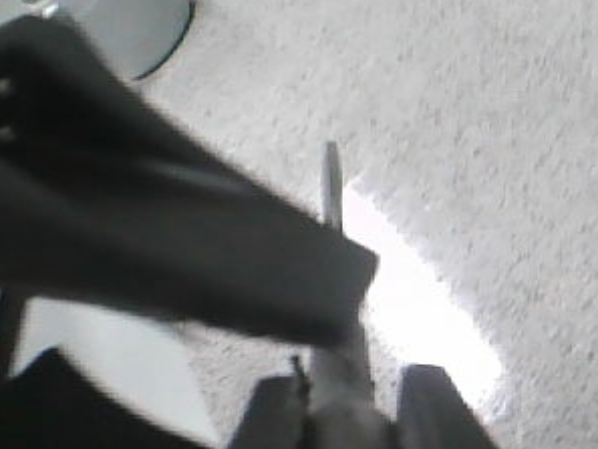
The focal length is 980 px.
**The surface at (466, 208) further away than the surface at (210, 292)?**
yep

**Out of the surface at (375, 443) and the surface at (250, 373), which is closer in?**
the surface at (375, 443)

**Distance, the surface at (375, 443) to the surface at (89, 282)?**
~6cm

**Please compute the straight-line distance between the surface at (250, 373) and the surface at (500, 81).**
~21cm

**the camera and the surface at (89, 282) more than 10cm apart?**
yep

